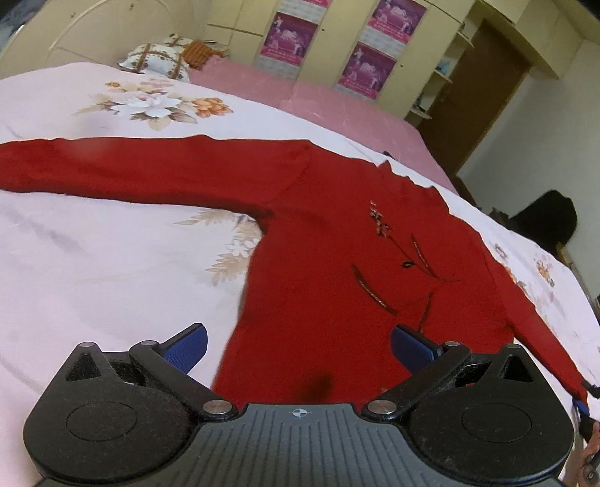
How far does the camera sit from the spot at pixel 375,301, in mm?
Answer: Around 193mm.
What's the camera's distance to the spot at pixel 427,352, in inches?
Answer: The spot at pixel 427,352 sits about 3.9in away.
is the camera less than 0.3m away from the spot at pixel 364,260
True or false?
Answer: true
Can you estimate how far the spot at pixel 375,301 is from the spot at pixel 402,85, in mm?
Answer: My estimate is 2493mm.
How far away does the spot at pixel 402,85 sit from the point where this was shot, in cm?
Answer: Roughly 195.7cm from the viewpoint.
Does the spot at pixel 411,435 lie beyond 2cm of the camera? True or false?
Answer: true
